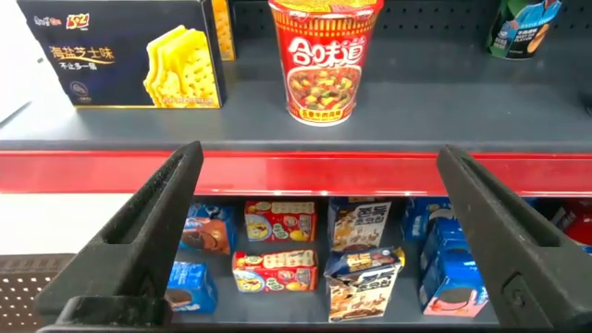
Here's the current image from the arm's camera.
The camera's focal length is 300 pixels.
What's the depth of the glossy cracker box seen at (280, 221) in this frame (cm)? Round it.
~63 cm

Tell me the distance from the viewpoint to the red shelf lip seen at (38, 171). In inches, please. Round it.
~11 in

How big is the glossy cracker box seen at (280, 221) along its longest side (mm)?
~149 mm

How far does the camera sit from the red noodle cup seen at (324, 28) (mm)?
~226 mm

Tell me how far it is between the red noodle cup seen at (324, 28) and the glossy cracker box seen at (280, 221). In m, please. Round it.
~0.46 m

